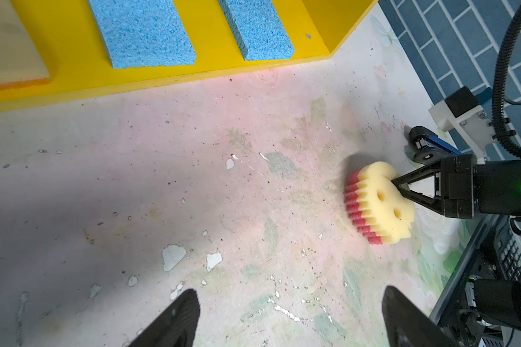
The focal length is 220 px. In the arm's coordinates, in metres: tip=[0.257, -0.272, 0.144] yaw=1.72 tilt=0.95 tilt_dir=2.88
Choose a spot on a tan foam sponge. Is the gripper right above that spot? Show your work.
Tan foam sponge: at (381, 213)
Going straight down, the gripper lands at: (216, 280)
Gap right in the picture ≈ 0.185 m
Gap up in the picture ≈ 0.066 m
Picture right, in the arm's axes = (cos(yaw), sin(yaw)) = (cos(1.72), sin(1.72)) = (-0.149, 0.989)
Picture up, in the arm's axes = (-sin(yaw), cos(yaw)) = (-0.989, -0.149)
Move = gap right * picture right + gap up * picture up = 0.185 * (-0.149, 0.989) + 0.066 * (-0.989, -0.149) = (-0.093, 0.173) m
New position = tip + move = (0.257, -0.272) + (-0.093, 0.173) = (0.164, -0.099) m
Length of the move = sqrt((-0.093)^2 + 0.173^2) = 0.196 m
Lined up (within 0.02 m)? 0.196 >= 0.02, so no
